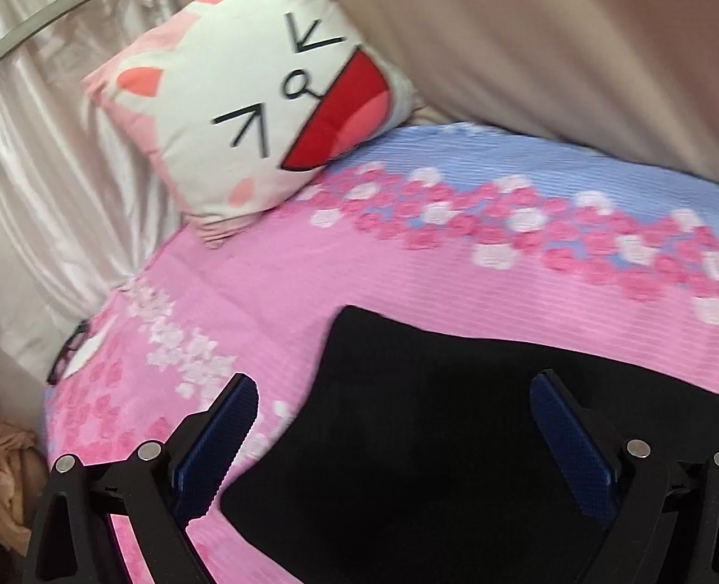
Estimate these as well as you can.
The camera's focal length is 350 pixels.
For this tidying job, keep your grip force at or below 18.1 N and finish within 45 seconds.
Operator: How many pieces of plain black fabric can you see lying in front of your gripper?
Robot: Just one
Operator: Give me the depth of pixel (239, 421). Write numbers in words.
Robot: One hundred two millimetres
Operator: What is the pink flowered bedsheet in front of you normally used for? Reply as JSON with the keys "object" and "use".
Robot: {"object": "pink flowered bedsheet", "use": "covering a bed"}
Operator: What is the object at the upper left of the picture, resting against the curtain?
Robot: It is a cushion with a laughing cartoon face on it.
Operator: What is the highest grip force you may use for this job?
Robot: 18.1 N
